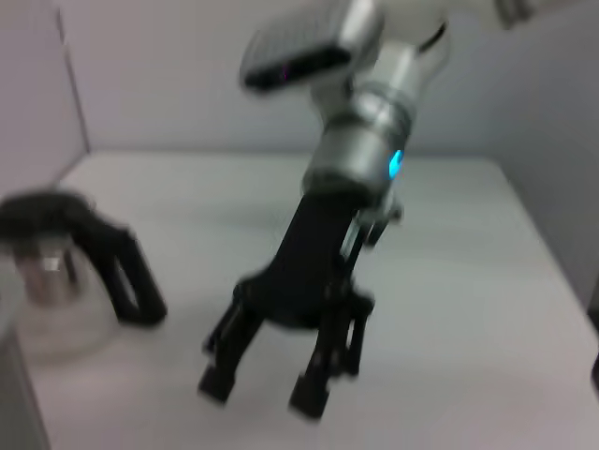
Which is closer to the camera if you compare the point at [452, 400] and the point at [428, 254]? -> The point at [452, 400]
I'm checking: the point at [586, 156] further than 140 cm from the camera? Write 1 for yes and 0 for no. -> 0
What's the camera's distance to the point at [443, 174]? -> 76.8 cm
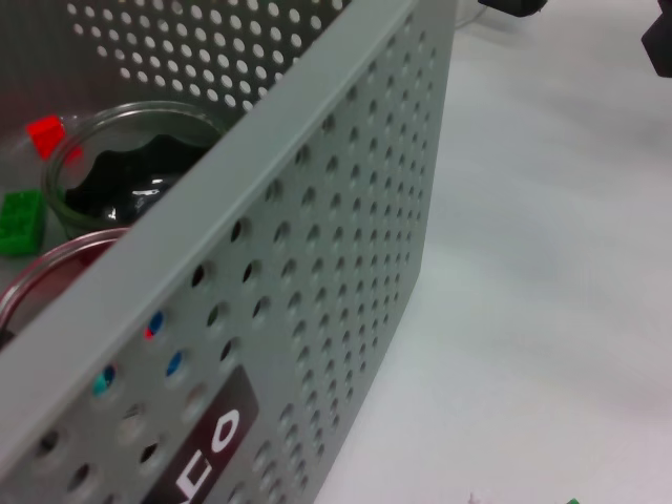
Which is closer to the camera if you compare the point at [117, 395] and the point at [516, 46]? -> The point at [117, 395]
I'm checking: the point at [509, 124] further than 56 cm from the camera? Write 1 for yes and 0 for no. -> 0
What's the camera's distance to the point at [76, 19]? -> 30.6 cm
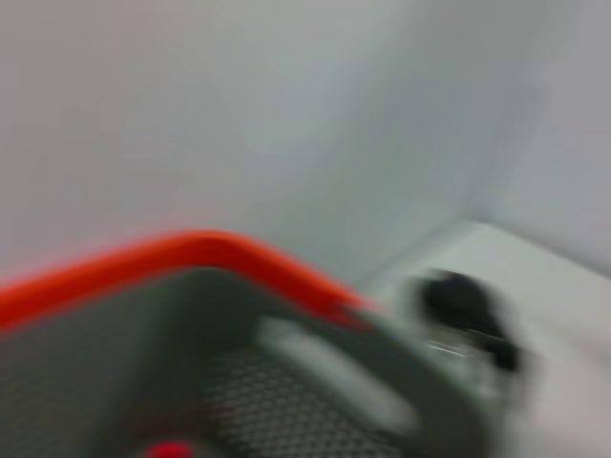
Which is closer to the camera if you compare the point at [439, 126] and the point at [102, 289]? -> The point at [102, 289]
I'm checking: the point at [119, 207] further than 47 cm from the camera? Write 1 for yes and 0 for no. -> 0
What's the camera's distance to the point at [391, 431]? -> 35.6 cm
